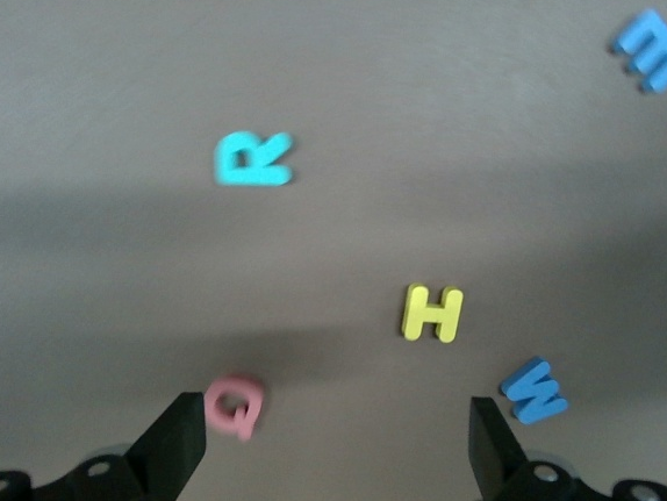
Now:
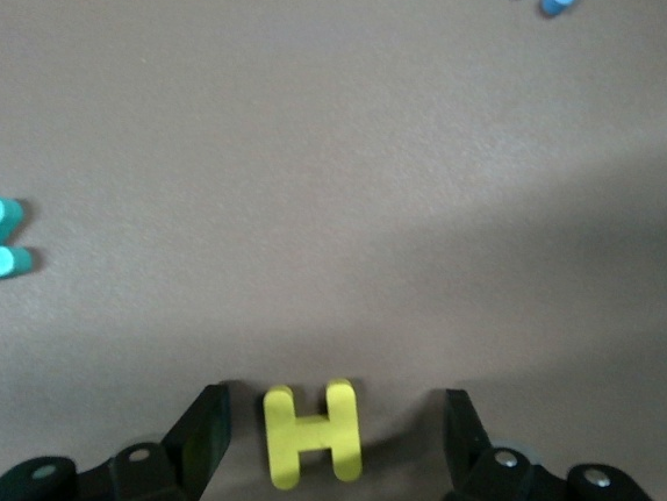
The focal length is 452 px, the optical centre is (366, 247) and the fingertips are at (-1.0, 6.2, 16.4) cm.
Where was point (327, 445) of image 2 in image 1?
[439, 321]
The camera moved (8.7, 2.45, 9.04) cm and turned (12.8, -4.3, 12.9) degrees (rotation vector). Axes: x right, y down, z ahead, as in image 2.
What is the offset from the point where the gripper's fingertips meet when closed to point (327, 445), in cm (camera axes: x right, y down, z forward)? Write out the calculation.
Match in image 1: (439, 321)
Lens distortion: small
Without the rotation = (439, 321) rotated by (-12.8, 4.3, -12.9) degrees = (508, 408)
Parallax in x = 508 − 327 = 181 px
Pixels from centre = 508 − 366 = 142 px
Depth = (focal length × move right − pixels from centre × move ahead) ÷ parallax = (452 × 8.7 − 142 × 9.04) ÷ 181 = (3932.4 − 1283.68) ÷ 181 = 2648.72 ÷ 181 = 14.6 cm
Right of the camera = (x − centre x) × depth ÷ focal length = (327 − 366) × 14.6 ÷ 452 = -1.3 cm
Down from the camera = (y − centre y) × depth ÷ focal length = (445 − 247) × 14.6 ÷ 452 = 6.4 cm
Offset = (right, down, depth) − fingertips = (-1.3, 6.4, 14.6) − (-1.0, 6.2, 16.4) = (-0.3, 0.2, -1.8) cm
Between the fingers? yes
